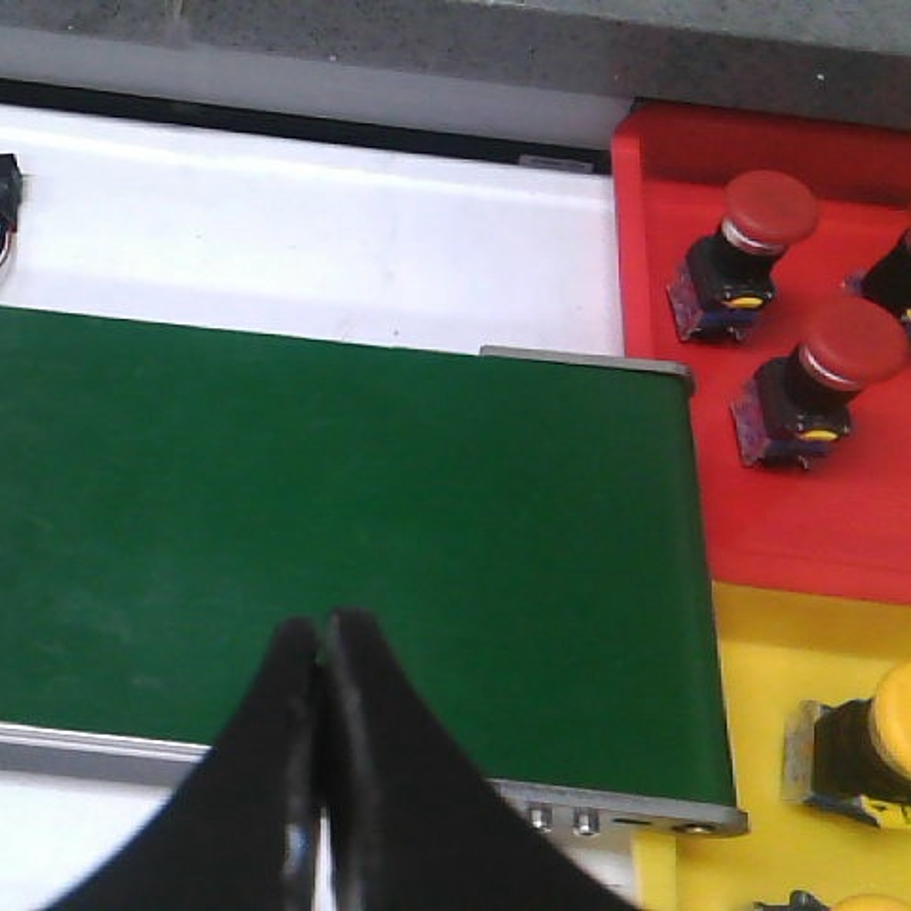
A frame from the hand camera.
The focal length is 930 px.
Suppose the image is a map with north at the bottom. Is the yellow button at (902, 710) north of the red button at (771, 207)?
yes
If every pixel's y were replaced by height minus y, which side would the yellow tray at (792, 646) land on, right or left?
right
